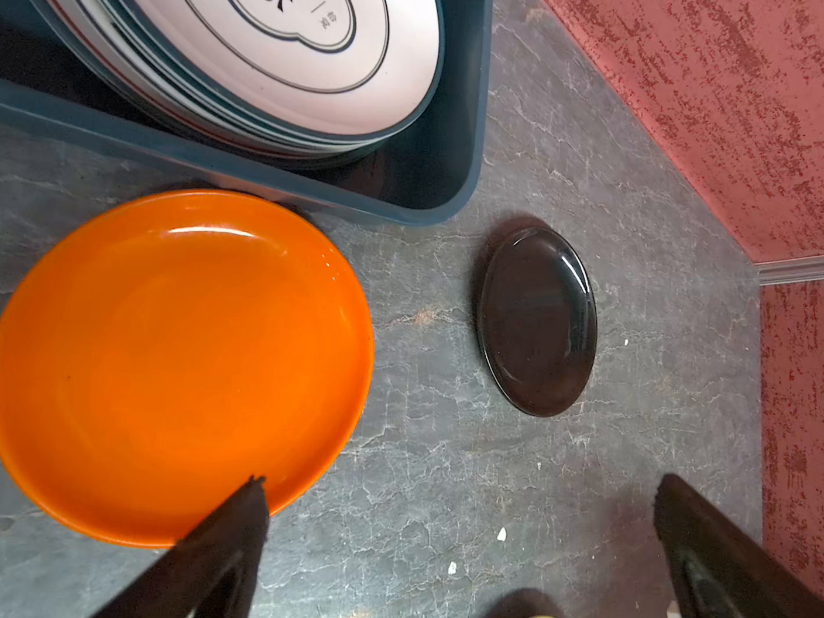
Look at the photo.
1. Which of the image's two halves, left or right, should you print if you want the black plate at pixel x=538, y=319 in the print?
Right
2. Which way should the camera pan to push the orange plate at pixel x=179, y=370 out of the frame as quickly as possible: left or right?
Right
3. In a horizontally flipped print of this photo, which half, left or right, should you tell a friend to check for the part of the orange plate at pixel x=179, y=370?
Right
